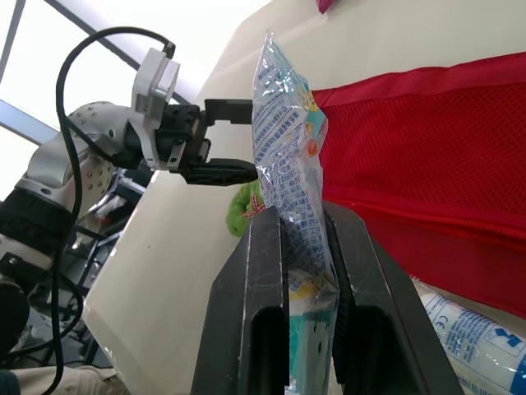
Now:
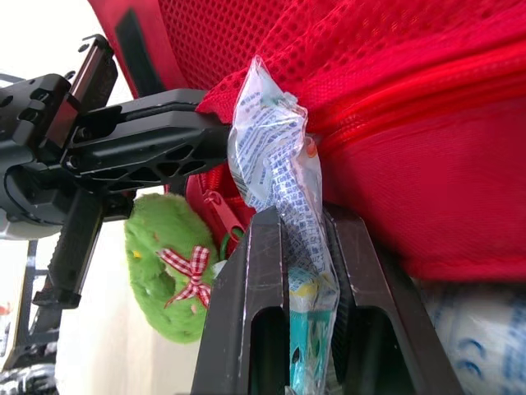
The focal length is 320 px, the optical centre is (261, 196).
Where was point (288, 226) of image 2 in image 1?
on the gripper
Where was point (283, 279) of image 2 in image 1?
on the gripper
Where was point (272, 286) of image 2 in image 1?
on the gripper
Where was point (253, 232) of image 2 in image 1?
on the gripper
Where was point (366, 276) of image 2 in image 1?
on the gripper
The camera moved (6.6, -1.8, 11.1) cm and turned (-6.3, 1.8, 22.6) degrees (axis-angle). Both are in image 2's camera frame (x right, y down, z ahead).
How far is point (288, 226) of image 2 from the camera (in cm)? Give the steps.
Match in image 1: it moves with the camera, so can't triangulate
Estimated depth ≈ 7.5 cm
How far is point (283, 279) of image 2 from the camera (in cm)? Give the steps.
Match in image 1: it moves with the camera, so can't triangulate
Estimated depth ≈ 6.1 cm
